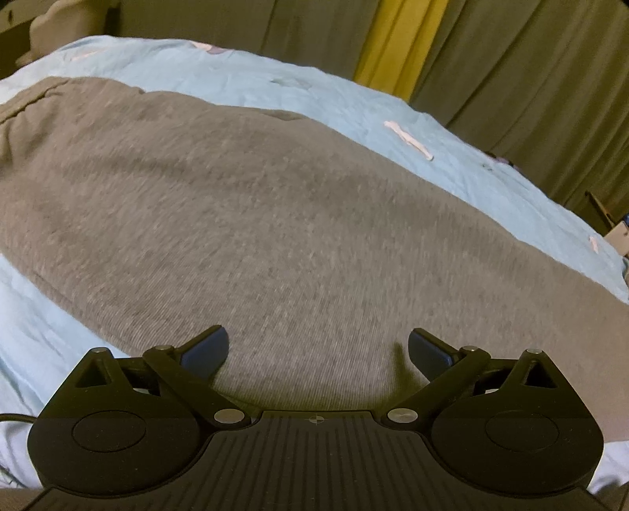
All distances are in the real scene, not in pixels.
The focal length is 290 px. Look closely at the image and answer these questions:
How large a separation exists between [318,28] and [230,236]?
1.105 m

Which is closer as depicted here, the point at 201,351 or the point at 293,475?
the point at 293,475

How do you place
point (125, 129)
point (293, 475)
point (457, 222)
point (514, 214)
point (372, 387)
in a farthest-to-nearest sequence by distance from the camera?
point (514, 214) > point (457, 222) > point (125, 129) > point (372, 387) > point (293, 475)

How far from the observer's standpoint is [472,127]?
39.47 inches

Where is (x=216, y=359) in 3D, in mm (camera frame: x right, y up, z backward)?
(-44, -45, -121)

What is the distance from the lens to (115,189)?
0.539ft

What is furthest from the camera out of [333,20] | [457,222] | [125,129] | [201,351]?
[333,20]

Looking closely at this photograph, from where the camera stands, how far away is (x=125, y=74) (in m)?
0.297

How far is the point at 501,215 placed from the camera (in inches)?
13.02

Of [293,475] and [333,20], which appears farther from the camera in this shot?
[333,20]

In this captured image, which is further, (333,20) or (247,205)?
(333,20)

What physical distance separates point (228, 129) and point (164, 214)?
0.087m

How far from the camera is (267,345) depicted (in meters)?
0.149

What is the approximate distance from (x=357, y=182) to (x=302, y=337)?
0.132 meters

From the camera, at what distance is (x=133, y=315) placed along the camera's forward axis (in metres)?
0.126

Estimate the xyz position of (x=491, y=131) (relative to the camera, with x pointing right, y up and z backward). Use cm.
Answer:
(73.7, 53.7, -98.3)

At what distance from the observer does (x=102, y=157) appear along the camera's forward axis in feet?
0.541

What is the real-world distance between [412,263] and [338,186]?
0.081 m

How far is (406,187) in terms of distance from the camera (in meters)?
0.235

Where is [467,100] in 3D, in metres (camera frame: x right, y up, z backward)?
(0.608, 0.637, -0.934)

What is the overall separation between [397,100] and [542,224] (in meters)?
0.351

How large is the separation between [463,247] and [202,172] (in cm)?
21.4

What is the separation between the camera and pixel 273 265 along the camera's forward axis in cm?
17.9
